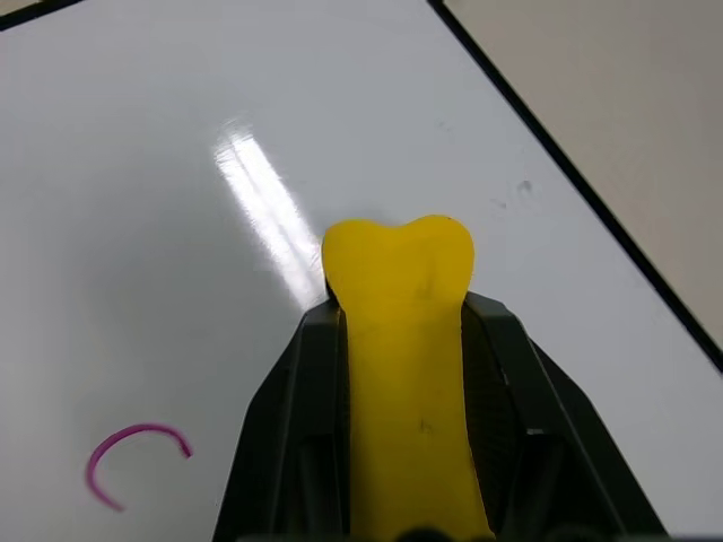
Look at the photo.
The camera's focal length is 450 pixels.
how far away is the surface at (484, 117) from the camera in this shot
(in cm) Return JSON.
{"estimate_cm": 14.5}
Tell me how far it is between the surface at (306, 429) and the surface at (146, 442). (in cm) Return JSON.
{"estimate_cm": 6.9}
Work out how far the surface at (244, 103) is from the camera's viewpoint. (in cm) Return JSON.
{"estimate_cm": 13.8}
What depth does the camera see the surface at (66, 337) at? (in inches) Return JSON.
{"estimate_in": 4.5}
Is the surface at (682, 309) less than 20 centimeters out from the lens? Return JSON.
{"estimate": true}
